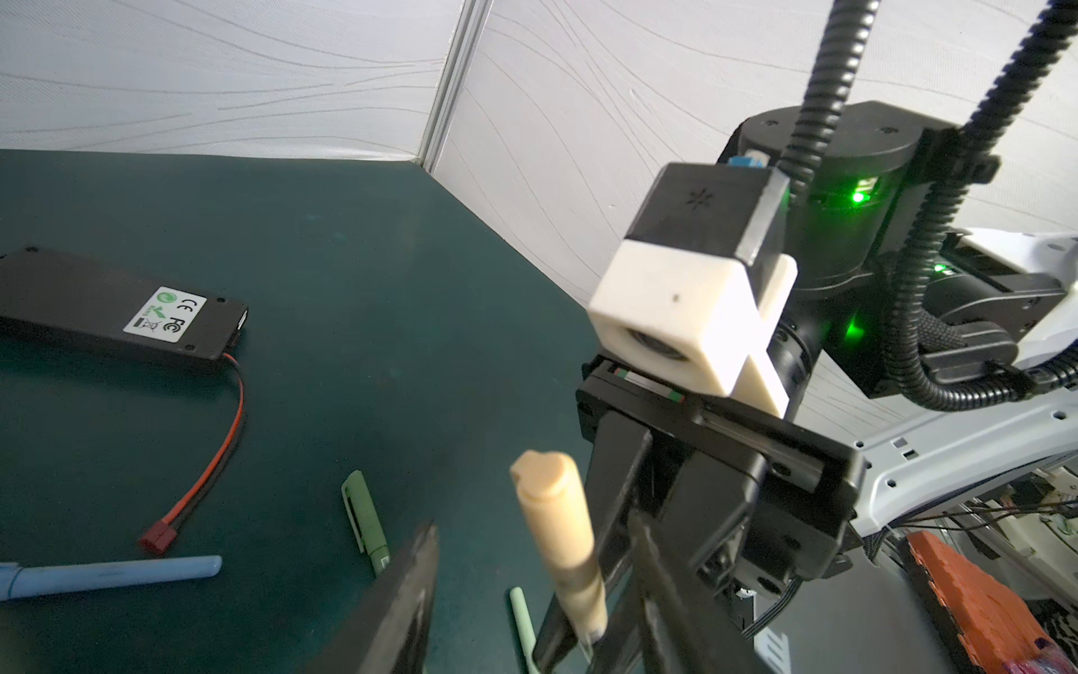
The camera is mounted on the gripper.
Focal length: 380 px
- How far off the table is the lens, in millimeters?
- about 308 mm
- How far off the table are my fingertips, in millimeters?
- about 221 mm
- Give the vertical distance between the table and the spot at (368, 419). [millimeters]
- about 0 mm
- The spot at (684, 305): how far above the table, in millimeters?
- about 283 mm
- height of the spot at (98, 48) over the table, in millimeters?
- about 93 mm
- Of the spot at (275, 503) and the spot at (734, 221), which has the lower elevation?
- the spot at (275, 503)
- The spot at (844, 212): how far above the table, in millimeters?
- about 314 mm
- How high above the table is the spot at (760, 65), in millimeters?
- about 409 mm
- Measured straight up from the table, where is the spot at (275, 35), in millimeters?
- about 143 mm
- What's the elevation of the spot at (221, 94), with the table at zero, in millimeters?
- about 66 mm
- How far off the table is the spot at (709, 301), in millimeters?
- about 287 mm
